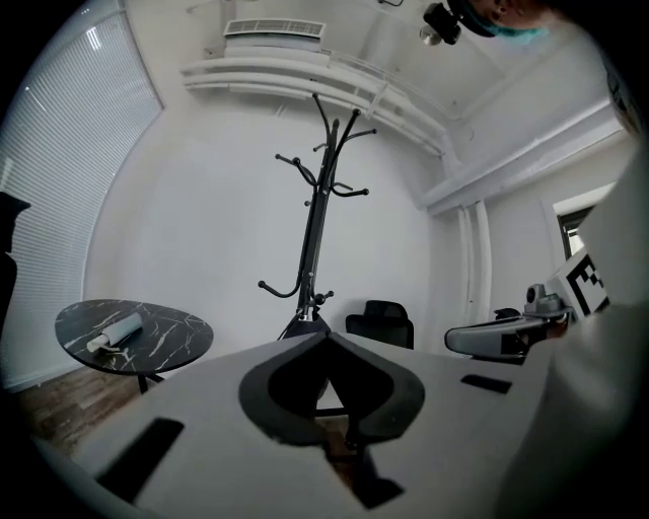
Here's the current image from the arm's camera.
For pixel (409, 311) and the stand @ (314, 234), how much farther from the camera is the first in cm? around 79.8 centimetres
Check which of pixel (307, 275) and pixel (339, 321) is farther from the camera. pixel (339, 321)
How much more depth does pixel (314, 155) have than pixel (273, 271) in cm? around 24.1 centimetres
Depth check: is pixel (300, 174) in front of pixel (224, 252) from the camera's point of view? True or false? false
Work out how far pixel (273, 271) is from pixel (224, 252). Answer in cm. around 36.0 centimetres
Measure the stand @ (314, 234) to pixel (300, 174), straight line. Answer in cm. around 98.2 centimetres
